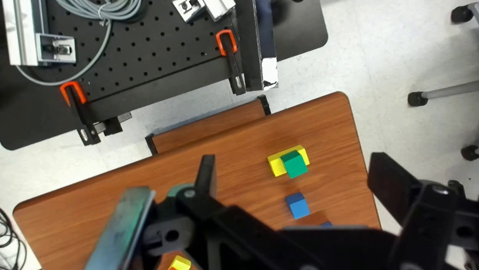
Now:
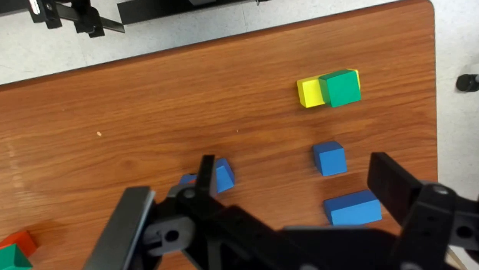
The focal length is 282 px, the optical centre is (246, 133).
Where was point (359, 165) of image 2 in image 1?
[320, 206]
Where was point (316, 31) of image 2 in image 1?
[274, 124]
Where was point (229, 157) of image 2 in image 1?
hidden
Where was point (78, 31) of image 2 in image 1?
[106, 135]
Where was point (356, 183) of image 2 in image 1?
[320, 219]
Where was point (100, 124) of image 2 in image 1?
hidden
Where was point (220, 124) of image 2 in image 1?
[219, 192]
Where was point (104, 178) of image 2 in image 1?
hidden
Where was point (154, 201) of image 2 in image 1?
on the gripper
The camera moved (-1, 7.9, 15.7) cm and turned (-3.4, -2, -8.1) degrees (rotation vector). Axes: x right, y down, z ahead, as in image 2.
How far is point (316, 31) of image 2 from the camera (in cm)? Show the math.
In image 1: (274, 124)
Lens distortion: small
Corrected for the turn = (274, 124) rotated by (3.4, 2, 8.1) degrees = (286, 112)
Parallax in y = 112 − 31 = 81 px
Pixels from centre = 112 − 133 = -21 px
Depth = (focal length × move down − pixels from centre × move ahead) / parallax = (282 × 7.9 − (-21) × 15.7) / 81 = (2227.8 − (-329.7)) / 81 = 2557.5 / 81 = 31.6 cm
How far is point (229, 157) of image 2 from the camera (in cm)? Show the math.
In image 1: hidden, so can't triangulate
Depth by eye ≈ 35.1 cm
